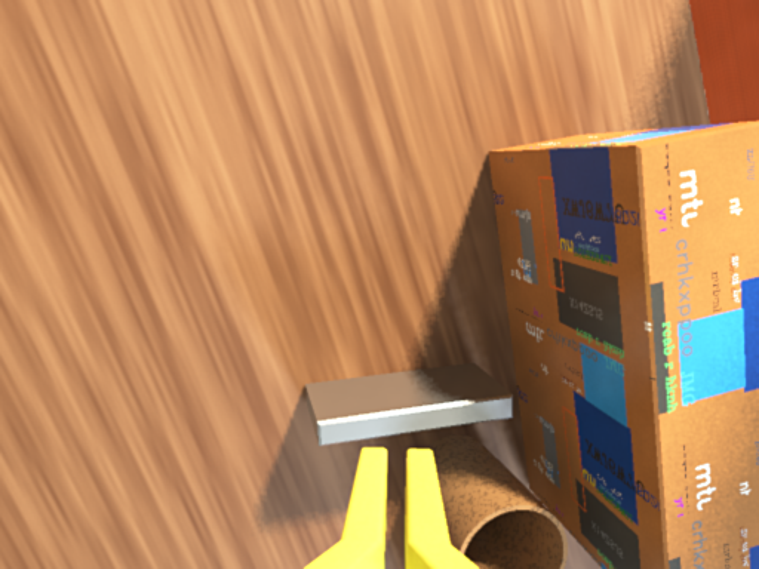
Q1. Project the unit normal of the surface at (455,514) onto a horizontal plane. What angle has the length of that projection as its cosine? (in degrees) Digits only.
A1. 1

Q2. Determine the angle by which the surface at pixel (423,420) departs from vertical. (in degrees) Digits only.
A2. 90

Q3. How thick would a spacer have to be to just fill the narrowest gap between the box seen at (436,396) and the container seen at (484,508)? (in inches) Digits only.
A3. 0.8

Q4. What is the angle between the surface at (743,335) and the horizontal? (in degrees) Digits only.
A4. 0

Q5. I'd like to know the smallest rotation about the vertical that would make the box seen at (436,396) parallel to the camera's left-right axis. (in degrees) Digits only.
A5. 3

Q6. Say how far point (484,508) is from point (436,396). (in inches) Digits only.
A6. 1.5

